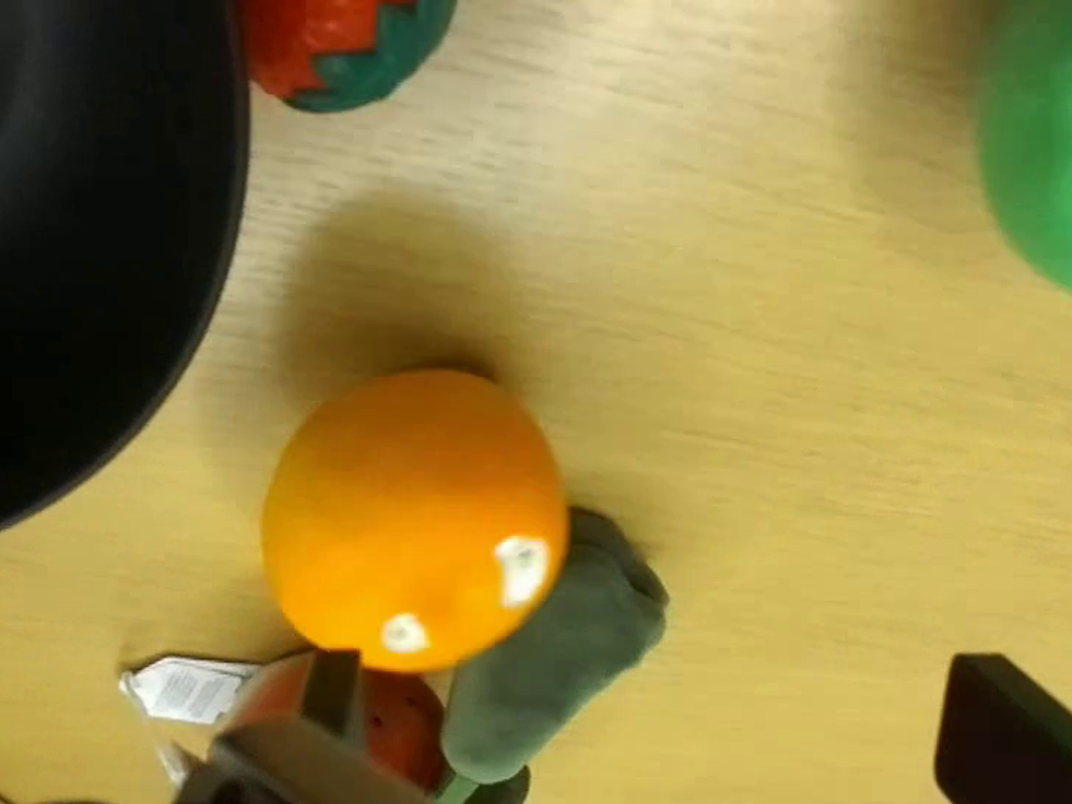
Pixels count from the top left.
[request] Against the paper tag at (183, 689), is the orange fruit at (418, 498) farther from or nearer to the camera? Reply farther or closer.
[reply] Closer
[request] Which is it in the photo: is the orange fruit at (418, 498) to the left or to the right of the paper tag?
[reply] Right
[request] To head to the paper tag, should the orange fruit at (418, 498) move down or up in the image?
[reply] Down
